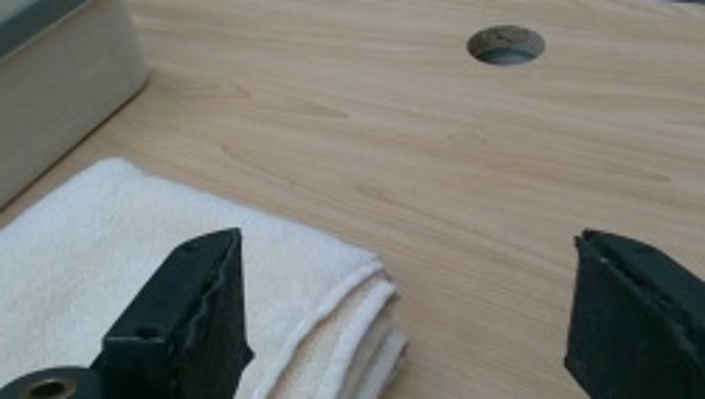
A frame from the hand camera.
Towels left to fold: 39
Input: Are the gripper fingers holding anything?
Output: No, the gripper fingers are open and empty.
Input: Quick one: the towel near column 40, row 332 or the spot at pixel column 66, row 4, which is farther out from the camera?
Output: spot at pixel column 66, row 4
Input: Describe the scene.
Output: A wooden-looking tabletop with a hole in it fills most of the view, with a folded white cloth at the lower left. Part of a pale container with a grey top edge shows in the upper left corner. Two dark gripper fingers reach in from the bottom of the picture.
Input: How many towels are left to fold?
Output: There are 39 towels left to fold.
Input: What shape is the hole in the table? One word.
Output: Round
